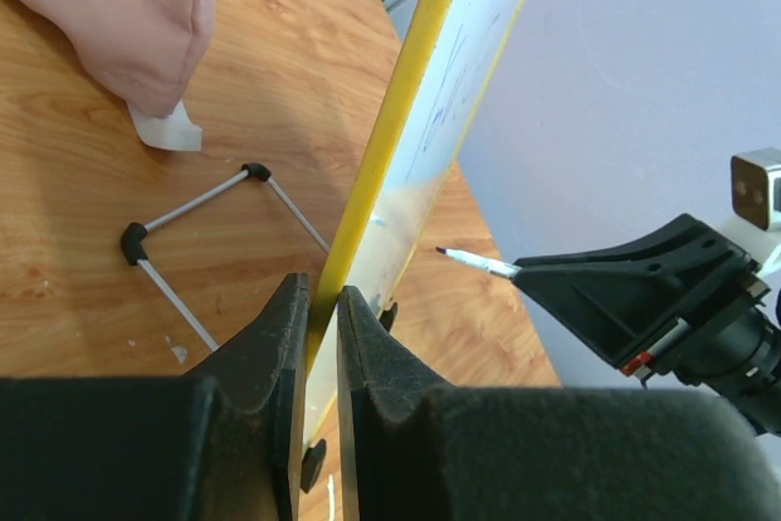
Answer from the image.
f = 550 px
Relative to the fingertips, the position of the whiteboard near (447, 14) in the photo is higher.
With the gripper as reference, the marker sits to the right.
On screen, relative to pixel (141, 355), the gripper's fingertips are higher.
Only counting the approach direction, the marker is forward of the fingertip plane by 13.4 cm.
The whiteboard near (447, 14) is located 7.7 cm from the end effector's fingertips.
